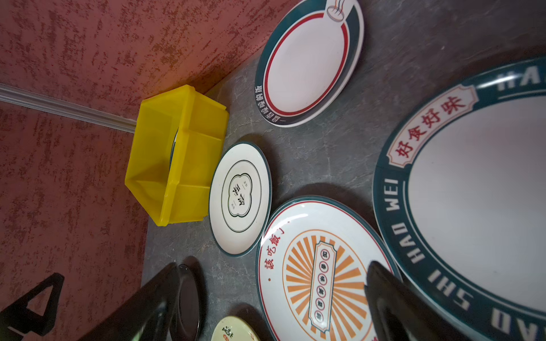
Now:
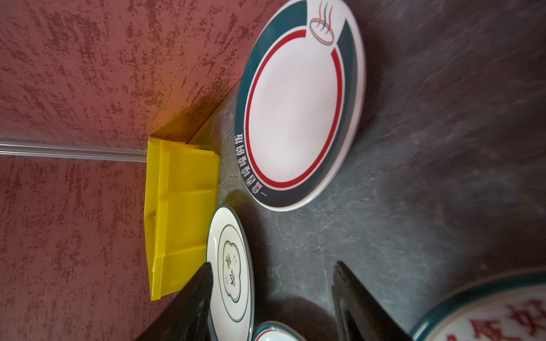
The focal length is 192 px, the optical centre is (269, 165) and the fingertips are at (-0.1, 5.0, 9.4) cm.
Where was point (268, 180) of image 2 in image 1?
[285, 112]
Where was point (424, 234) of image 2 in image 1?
[390, 111]
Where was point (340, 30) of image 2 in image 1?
[349, 12]
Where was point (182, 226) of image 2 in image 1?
[193, 163]
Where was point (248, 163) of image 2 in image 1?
[266, 105]
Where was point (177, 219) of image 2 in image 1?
[191, 156]
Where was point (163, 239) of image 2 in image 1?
[180, 167]
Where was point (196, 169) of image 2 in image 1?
[210, 118]
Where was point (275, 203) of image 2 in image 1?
[294, 121]
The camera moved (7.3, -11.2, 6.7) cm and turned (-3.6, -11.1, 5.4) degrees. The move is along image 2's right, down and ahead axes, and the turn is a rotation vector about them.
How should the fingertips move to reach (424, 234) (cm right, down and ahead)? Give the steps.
Same point in image 1: (390, 111)
Lens distortion: small
Without the rotation = (390, 111) rotated by (3.6, 11.1, -5.4) degrees = (446, 72)
Disparity in y = 72 - 234 = -162 px
Pixels from centre = 72 - 165 = -93 px
Depth = (focal length * move down - pixels from centre * move ahead) / disparity = (192 * (-11.2) - (-93) * 6.7) / (-162) = (-2150.4 - (-623.1)) / (-162) = -1527.3 / (-162) = 9.4 cm
Right of the camera ≈ 7.7 cm
Down from the camera ≈ 3.2 cm
From the fingertips = (right, down, depth) - fingertips = (7.7, 3.2, 9.4) - (-0.1, 5.0, 9.4) = (7.8, -1.8, 0.0) cm
Between the fingers? no
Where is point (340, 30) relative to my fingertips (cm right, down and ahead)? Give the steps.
Same point in image 1: (349, 12)
Lens distortion: small, but non-square pixels can throw off triangulation
Depth by eye ≈ 13.5 cm
Right of the camera ≈ 5.0 cm
Down from the camera ≈ -8.9 cm
From the fingertips = (right, down, depth) - fingertips = (5.0, -8.9, 13.5) - (-0.1, 5.0, 9.4) = (5.1, -13.9, 4.1) cm
Between the fingers? no
